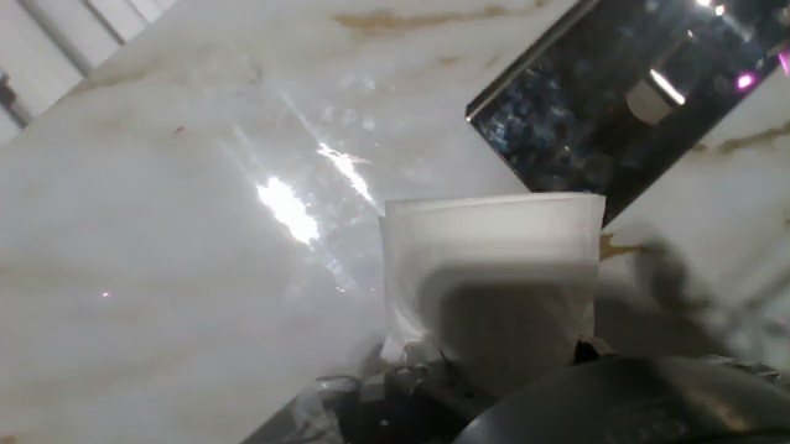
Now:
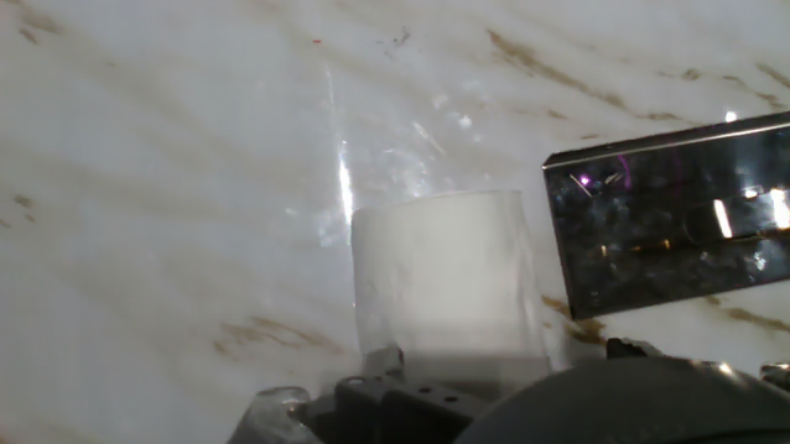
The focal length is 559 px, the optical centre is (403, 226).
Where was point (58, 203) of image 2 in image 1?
[52, 349]
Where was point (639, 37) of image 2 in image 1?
out of view
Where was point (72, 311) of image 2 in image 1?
out of view
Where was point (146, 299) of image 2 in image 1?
[173, 412]
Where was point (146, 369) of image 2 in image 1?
out of view
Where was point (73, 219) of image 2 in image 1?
[72, 359]
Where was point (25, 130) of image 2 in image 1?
out of view
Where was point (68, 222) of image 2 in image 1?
[68, 363]
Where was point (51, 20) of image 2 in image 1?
out of view
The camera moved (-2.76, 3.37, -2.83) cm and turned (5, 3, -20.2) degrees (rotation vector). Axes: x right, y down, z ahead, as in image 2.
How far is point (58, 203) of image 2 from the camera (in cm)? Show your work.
In image 1: (52, 349)
Lens distortion: small
With the camera's turn undone = (52, 349) rotated by (-5, -3, 20.2) degrees = (-26, 264)
Shift in x = -26 - 58 = -84 px
Pixels from centre = -26 - 403 = -429 px
Depth = (focal length × move right - pixels from centre × move ahead) / shift = (559 × (-2.76) - (-429) × (-2.83)) / (-84) = (-1542.84 - 1214.07) / (-84) = -2756.91 / (-84) = 32.8 cm
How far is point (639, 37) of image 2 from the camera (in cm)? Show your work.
In image 1: out of view, so can't triangulate
Depth by eye ≈ 35.2 cm
